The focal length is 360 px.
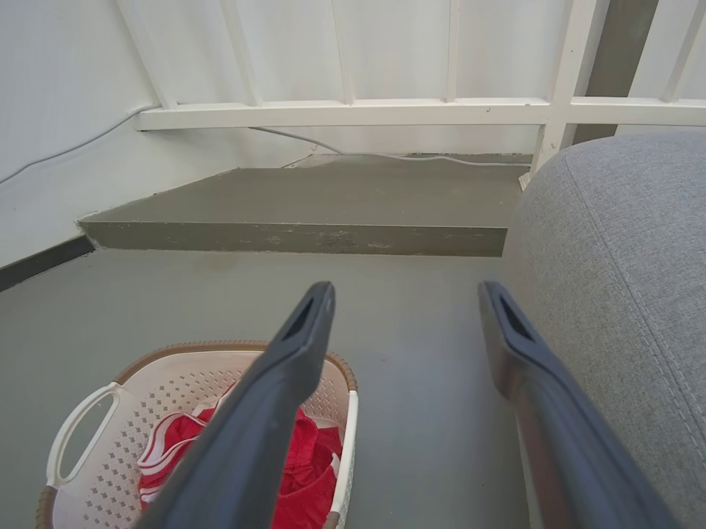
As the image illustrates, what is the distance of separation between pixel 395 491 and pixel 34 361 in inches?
25.83

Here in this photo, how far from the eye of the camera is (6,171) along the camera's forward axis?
2.410ft

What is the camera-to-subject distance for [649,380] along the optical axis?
0.173 metres

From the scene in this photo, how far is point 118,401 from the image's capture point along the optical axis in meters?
0.434

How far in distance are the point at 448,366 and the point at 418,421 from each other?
0.318 ft

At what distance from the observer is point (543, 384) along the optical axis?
6.9 centimetres

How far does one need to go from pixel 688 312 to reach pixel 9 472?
30.85 inches

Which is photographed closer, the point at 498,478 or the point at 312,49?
the point at 498,478

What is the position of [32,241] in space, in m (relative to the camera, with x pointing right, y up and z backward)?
(-0.687, 0.050, -0.823)

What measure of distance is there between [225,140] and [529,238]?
0.817 meters

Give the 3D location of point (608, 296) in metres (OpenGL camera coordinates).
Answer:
(0.170, -0.021, -0.220)

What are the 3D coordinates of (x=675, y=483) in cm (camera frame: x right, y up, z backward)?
(14.6, -10.1, -14.3)

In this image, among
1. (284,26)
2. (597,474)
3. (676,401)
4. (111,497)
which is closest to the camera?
(597,474)

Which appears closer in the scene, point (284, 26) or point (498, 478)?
point (498, 478)

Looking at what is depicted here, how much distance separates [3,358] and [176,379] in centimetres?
45.4

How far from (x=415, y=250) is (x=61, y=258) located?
802 millimetres

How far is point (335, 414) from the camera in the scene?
1.411 feet

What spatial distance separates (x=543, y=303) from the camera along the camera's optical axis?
0.947 feet

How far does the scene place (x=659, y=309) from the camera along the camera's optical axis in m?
0.189

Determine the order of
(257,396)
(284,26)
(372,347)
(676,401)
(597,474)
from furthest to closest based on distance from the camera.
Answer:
(284,26) > (372,347) > (676,401) > (257,396) > (597,474)

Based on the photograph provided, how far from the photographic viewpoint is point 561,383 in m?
0.068

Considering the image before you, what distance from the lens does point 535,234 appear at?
0.334m

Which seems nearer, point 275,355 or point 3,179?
point 275,355
